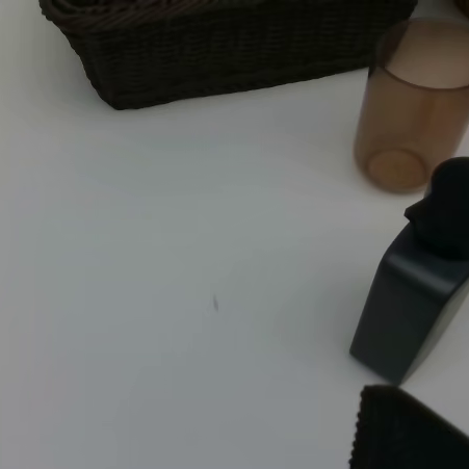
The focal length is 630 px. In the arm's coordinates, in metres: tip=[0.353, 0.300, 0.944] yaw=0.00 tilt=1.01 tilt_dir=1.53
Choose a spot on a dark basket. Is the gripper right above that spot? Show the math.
Dark basket: at (235, 47)
Going straight down, the gripper lands: below the image
Gap right in the image ≈ 0.068 m
Gap up in the image ≈ 0.340 m
Image right, in the arm's axes = (cos(yaw), sin(yaw)) = (cos(0.00), sin(0.00)) = (1.000, 0.000)
Image up, in the arm's axes = (-sin(yaw), cos(yaw)) = (0.000, 1.000)
Move = gap right · image right + gap up · image up = 0.068 · (1.000, 0.000) + 0.340 · (0.000, 1.000) = (0.068, 0.340) m
Goal = tip + move = (0.353, 0.300) + (0.068, 0.340) = (0.421, 0.640) m
Length of the move = √(0.068² + 0.340²) = 0.347 m
Lined up (within 0.02 m)? 0.347 ≥ 0.02, so no
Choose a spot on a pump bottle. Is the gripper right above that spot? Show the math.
Pump bottle: at (427, 280)
Going straight down, the gripper lands: below the image
Gap right in the image ≈ 0.123 m
Gap up in the image ≈ 0.103 m
Image right, in the arm's axes = (cos(yaw), sin(yaw)) = (cos(0.00), sin(0.00)) = (1.000, 0.000)
Image up, in the arm's axes = (-sin(yaw), cos(yaw)) = (0.000, 1.000)
Move = gap right · image right + gap up · image up = 0.123 · (1.000, 0.000) + 0.103 · (0.000, 1.000) = (0.123, 0.103) m
Goal = tip + move = (0.353, 0.300) + (0.123, 0.103) = (0.476, 0.403) m
Length of the move = √(0.123² + 0.103²) = 0.160 m
Lined up (within 0.02 m)? 0.160 ≥ 0.02, so no
